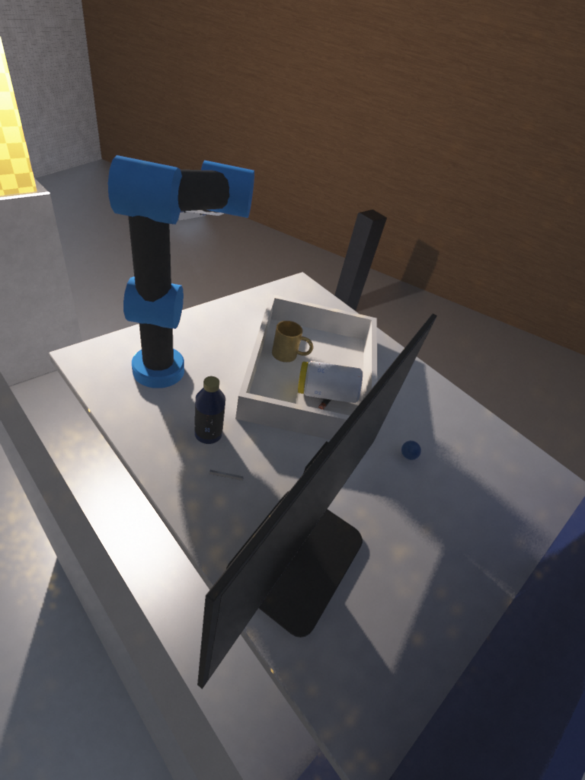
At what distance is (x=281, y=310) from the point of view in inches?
47.31

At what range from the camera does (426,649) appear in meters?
0.69

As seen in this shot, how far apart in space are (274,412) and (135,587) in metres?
1.03

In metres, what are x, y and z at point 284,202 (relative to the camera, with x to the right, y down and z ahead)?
(-0.064, -1.508, 3.467)

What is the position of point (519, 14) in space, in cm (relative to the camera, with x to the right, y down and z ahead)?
(119.0, -196.7, 225.9)

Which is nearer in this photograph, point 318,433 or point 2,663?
point 318,433

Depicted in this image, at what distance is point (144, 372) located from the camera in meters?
0.95

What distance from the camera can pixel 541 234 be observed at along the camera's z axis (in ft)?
9.19

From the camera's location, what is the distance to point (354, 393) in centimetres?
96.9

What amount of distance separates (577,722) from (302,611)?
42.5 cm

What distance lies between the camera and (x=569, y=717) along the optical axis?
1.090 feet

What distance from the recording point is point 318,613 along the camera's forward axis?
69.1 centimetres

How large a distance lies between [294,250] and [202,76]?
4.572 ft

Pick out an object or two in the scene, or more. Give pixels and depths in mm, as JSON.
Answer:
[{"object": "ball", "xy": [410, 450], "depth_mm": 931}, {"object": "monitor", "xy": [290, 525], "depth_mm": 455}]

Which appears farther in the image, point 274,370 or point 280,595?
point 274,370

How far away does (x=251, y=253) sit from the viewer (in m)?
3.30

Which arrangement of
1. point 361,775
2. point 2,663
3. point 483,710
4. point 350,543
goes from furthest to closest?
point 2,663 → point 350,543 → point 361,775 → point 483,710

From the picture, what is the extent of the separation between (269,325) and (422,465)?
0.55m
